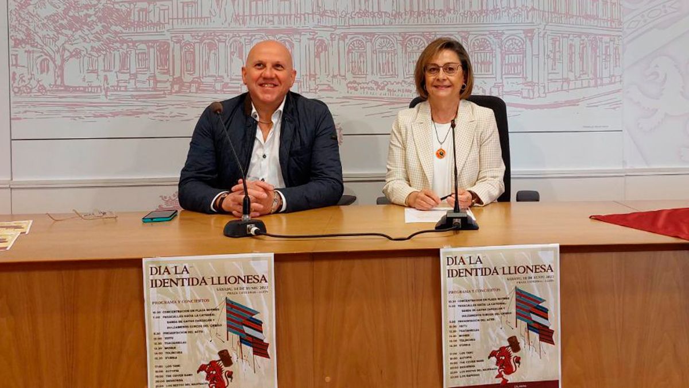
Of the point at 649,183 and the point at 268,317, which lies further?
the point at 649,183

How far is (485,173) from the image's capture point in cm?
244

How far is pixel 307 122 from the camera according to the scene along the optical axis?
2451 mm

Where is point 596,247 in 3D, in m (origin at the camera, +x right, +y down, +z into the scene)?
(0.62, 0.13, 1.49)

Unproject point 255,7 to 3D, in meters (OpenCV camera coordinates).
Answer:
(-0.45, -0.95, 3.11)

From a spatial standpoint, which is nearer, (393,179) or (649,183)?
(393,179)

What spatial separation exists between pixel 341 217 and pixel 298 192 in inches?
10.0

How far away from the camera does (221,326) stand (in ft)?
4.75

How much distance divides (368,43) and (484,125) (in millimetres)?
953

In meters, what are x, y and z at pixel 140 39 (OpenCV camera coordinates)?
(-1.04, -0.79, 3.10)

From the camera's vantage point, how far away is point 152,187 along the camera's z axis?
3.21 meters

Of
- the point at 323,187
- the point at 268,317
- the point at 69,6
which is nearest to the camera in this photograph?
the point at 268,317

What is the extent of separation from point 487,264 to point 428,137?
108 cm

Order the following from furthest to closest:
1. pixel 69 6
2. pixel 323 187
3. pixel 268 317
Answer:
pixel 69 6 > pixel 323 187 > pixel 268 317

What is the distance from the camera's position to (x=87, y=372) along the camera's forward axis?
1.44m

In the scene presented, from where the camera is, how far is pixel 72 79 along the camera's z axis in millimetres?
3115

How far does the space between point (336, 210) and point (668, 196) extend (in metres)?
2.15

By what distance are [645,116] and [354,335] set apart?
99.3 inches

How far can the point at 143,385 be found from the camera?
1.46 meters

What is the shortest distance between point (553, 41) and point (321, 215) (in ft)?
6.04

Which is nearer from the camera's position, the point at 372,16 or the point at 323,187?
the point at 323,187

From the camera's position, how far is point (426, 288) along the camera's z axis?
4.85ft

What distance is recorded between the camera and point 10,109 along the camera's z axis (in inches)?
123
